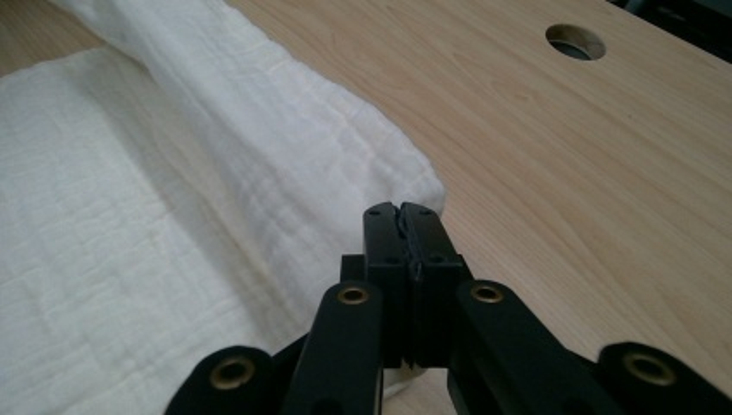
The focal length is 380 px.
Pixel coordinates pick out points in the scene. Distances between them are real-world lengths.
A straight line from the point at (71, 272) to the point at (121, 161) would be 6cm long.
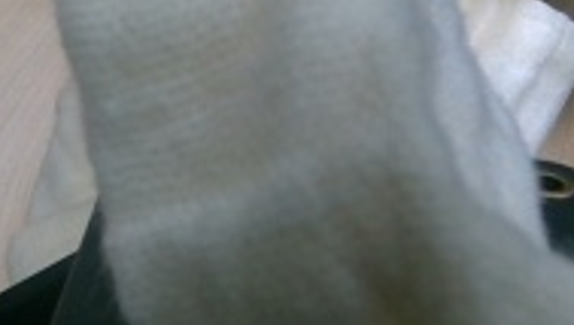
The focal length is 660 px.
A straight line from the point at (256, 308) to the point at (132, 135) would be 2cm long.
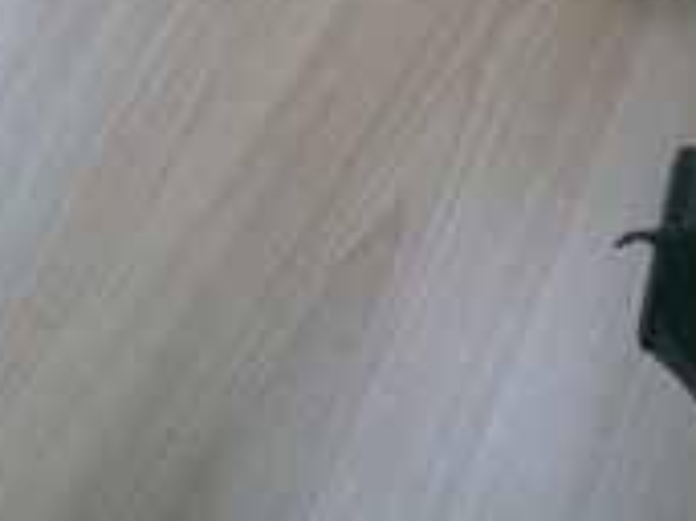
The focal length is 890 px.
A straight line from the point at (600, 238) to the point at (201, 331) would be 10cm long.
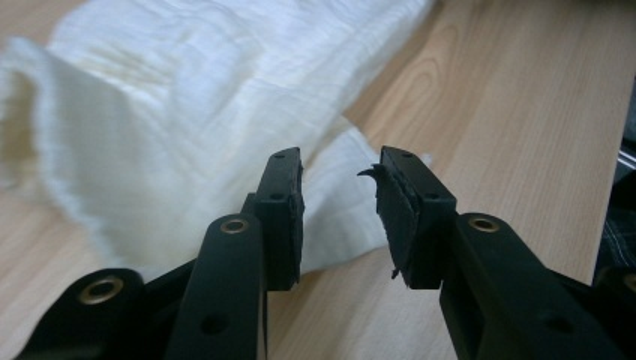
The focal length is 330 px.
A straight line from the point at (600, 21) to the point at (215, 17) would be 27cm long.
